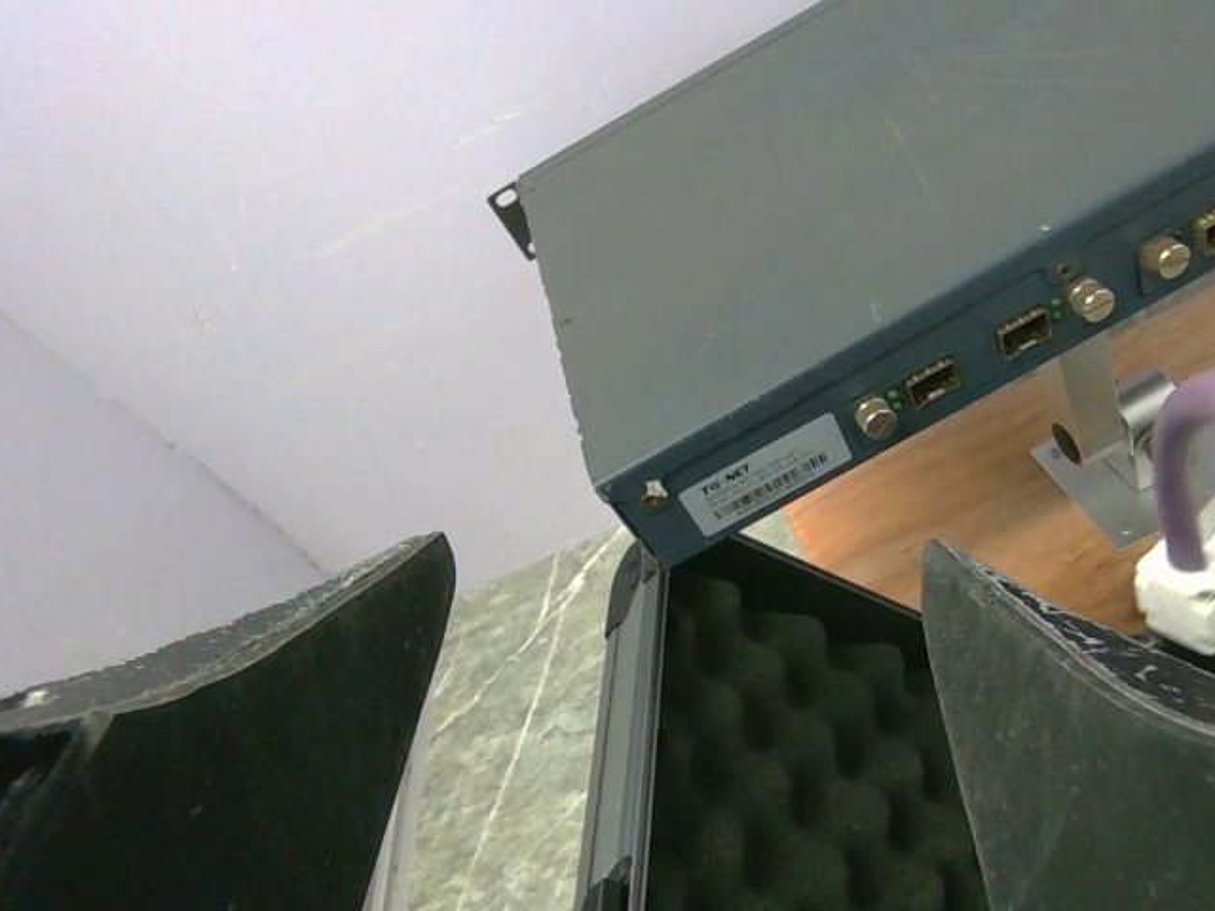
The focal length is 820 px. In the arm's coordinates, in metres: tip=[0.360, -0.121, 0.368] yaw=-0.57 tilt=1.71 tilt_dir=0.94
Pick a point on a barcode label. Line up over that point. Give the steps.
Barcode label: at (743, 488)
Spot straight below the gripper: (742, 647)
Offset right in the image ~ -0.008 m
Offset up in the image ~ 0.073 m
Image right, in the arm's axes = (cos(yaw), sin(yaw)) = (cos(-0.57), sin(-0.57)) = (0.842, -0.540)
Image up, in the arm's axes = (-sin(yaw), cos(yaw)) = (0.540, 0.842)
Move = offset right * image right + offset up * image up = -0.008 * (0.842, -0.540) + 0.073 * (0.540, 0.842) = (0.033, 0.066) m
Target = tip + move = (0.360, -0.121) + (0.033, 0.066) = (0.393, -0.055) m
Length of the move = sqrt(0.033**2 + 0.066**2) = 0.074 m
Lined up before the move (within 0.02 m)? 0.074 >= 0.02, so no
